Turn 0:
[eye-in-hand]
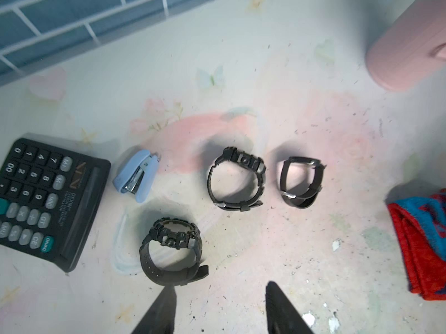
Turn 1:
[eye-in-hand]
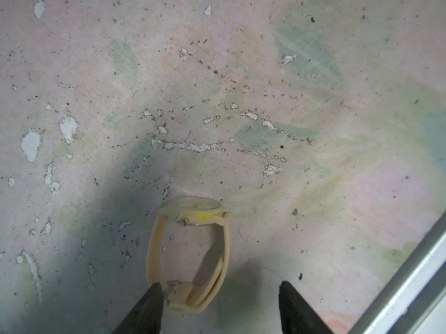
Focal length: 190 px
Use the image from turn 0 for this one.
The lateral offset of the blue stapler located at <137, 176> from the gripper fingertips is 4.1 in left.
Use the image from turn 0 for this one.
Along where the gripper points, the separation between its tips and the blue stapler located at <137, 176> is 5.8 in.
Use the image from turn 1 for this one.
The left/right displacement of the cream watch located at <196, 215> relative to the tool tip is 0.6 in left.
